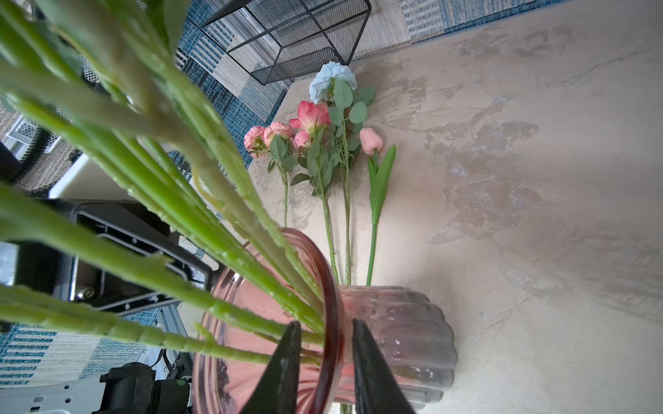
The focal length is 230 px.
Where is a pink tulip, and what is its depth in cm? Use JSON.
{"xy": [371, 141], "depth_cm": 38.9}
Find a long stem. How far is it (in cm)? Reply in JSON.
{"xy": [369, 276], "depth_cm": 32.4}
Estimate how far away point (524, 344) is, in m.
0.210
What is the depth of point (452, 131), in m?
0.335
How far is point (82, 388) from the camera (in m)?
0.339
